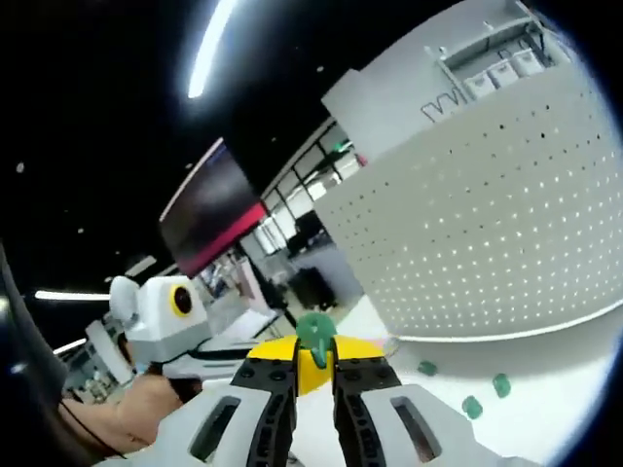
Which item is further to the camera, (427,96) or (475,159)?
(427,96)

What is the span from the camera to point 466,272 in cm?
24.3

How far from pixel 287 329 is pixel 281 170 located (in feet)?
11.971

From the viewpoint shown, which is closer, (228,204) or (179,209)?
(228,204)

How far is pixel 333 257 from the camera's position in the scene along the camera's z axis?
2.408 metres

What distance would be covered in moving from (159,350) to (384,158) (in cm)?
32.0

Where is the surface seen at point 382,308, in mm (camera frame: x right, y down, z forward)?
(145, 148, 416)

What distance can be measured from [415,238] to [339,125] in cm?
382.5

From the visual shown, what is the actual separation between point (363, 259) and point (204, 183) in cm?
63.8

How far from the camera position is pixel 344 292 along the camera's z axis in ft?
8.388

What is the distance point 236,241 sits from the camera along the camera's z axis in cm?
71.1

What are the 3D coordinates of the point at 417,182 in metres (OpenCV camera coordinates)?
(0.133, -0.077, 0.240)

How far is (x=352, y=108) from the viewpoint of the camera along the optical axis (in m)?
2.431

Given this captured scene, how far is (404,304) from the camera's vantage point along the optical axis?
36.2 centimetres

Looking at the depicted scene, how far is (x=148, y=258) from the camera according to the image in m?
4.112

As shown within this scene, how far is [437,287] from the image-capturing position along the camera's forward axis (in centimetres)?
29.2

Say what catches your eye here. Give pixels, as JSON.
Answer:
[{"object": "red band", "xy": [227, 235]}, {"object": "green cap", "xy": [314, 330]}]

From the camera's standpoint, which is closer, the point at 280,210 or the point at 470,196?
the point at 470,196
